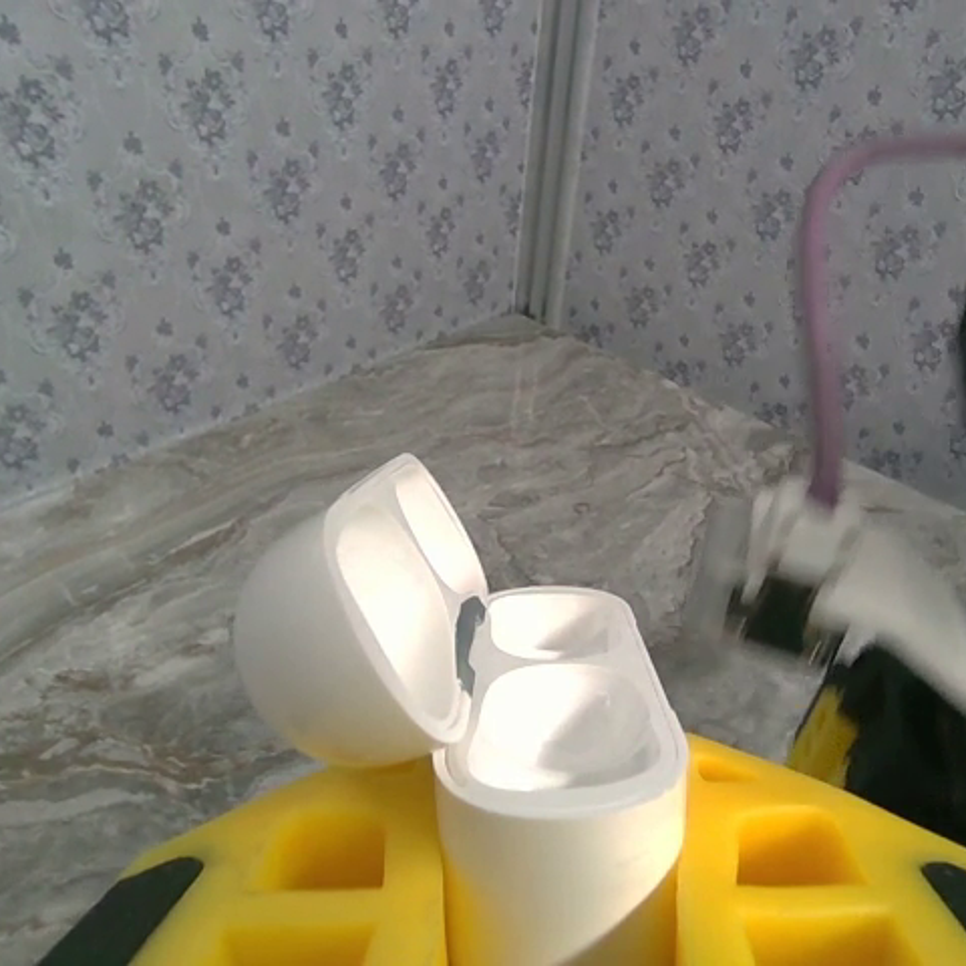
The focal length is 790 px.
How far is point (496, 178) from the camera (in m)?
0.799
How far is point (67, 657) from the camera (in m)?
0.429
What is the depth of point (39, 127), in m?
0.466
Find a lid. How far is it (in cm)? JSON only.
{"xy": [361, 608], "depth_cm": 5.8}
